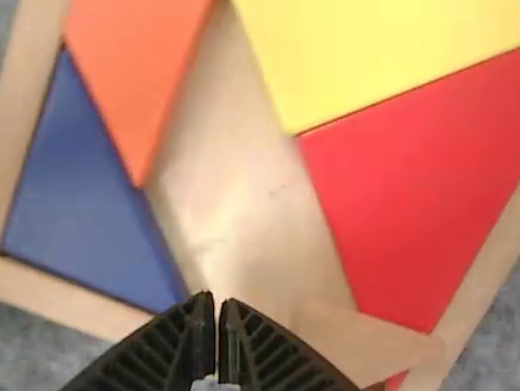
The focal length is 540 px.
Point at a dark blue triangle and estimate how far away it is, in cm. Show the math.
Location: (82, 215)
Edges: (1, 238), (125, 173)
Size in the image = √((125 − 1)² + (238 − 173)²) = 140 px
Real size ≈ 3.3 cm
Depth = focal length × real size ÷ size in the image = 540 × 3.3 ÷ 140 = 12.7 cm
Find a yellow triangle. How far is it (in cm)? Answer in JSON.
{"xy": [378, 24], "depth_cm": 11.2}
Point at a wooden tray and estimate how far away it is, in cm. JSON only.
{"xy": [1, 119], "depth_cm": 11.7}
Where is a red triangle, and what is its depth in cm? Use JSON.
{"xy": [438, 179], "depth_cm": 12.1}
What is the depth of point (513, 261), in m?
0.13
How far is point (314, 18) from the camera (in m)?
0.11
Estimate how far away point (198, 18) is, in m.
0.11
